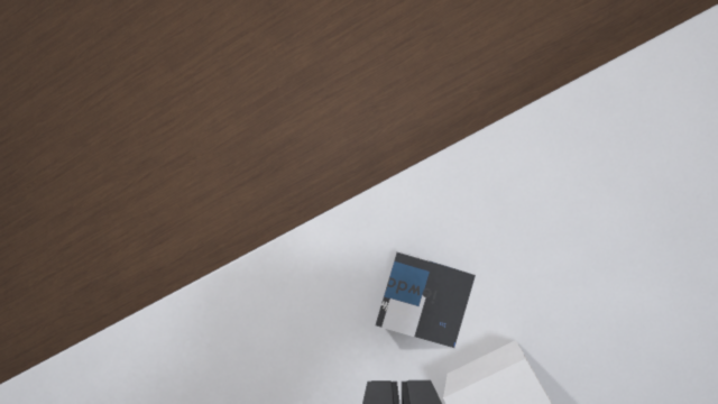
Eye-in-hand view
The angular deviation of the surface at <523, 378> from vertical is 90 degrees.
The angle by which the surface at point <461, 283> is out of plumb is 72 degrees.
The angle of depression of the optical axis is 75 degrees.
